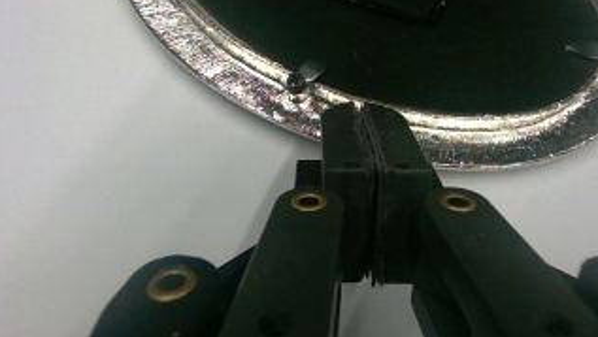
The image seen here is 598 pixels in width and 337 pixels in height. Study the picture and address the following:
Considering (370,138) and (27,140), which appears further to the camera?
(27,140)

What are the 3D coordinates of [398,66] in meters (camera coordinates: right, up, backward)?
(0.036, 0.037, -0.144)

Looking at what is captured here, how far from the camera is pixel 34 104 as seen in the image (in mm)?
144

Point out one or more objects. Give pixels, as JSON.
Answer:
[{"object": "black backing", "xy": [517, 36]}]

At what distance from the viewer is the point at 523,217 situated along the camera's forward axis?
137mm

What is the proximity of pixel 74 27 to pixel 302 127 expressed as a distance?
0.328 feet

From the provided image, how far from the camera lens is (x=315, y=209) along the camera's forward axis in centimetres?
7.5

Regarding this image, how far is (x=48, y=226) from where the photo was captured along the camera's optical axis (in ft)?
0.411

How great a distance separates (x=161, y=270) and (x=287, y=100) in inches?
3.14

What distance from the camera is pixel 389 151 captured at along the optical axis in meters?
0.087

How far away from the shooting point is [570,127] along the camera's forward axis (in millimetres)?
147

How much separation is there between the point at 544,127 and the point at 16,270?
175 mm

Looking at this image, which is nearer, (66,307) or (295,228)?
(295,228)

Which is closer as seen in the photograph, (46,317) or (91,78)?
(46,317)

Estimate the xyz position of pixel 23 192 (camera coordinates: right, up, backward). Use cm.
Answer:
(-8.2, -0.7, -13.0)

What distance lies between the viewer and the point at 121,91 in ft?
0.486

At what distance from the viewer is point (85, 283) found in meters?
0.118

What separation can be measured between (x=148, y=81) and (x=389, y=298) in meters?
0.110
